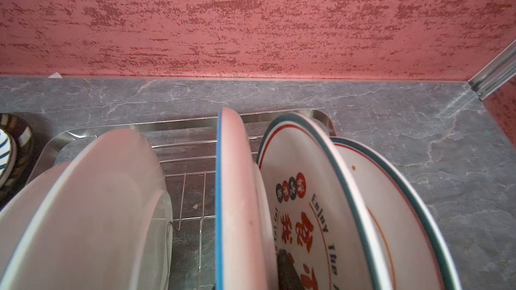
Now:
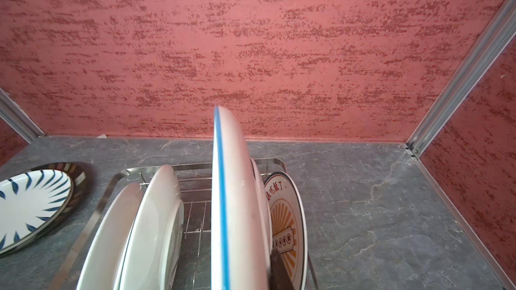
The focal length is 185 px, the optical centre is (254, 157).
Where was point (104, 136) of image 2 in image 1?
[58, 76]
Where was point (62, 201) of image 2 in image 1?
[1, 170]
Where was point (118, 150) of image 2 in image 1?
[78, 95]
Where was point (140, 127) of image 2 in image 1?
[104, 61]
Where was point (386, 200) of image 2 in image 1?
[449, 162]
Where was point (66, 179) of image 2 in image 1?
[5, 138]
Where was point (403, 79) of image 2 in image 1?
out of view
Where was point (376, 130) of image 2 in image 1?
[436, 63]
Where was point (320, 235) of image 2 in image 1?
hidden
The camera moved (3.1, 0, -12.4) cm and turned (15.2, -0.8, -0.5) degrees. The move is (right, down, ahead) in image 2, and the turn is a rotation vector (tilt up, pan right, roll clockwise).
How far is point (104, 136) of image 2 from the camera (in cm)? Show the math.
Same point in image 1: (58, 76)
Lens distortion: small, but non-square pixels can throw off triangulation
Depth by eye ≈ 59.2 cm
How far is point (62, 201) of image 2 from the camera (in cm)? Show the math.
Same point in image 1: (1, 170)
Lens distortion: small
With the camera's turn undone = (1, 170) rotated by (-15.2, 0.8, 0.5) degrees = (-5, 218)
Shift in x = -5 - 62 = -67 px
Pixels from centre = -5 - 254 = -259 px
Depth = (focal length × move right - pixels from centre × move ahead) / shift = (185 × 3.1 - (-259) × (-12.4)) / (-67) = (573.5 - 3211.6) / (-67) = -2638.1 / (-67) = 39.4 cm
